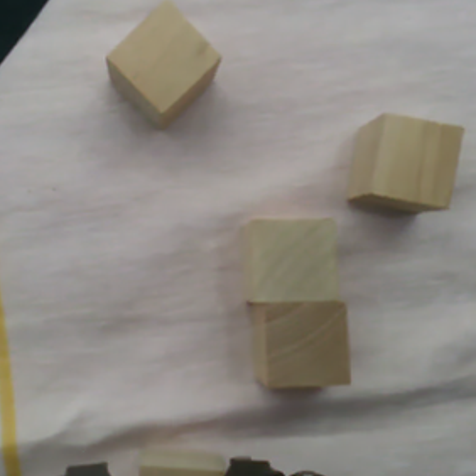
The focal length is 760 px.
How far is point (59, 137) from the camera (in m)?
0.30
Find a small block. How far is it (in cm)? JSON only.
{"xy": [183, 473], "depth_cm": 27.0}
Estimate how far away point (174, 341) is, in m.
0.30
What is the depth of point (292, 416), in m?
0.30
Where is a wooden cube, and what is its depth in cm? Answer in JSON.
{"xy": [299, 328], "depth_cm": 27.0}
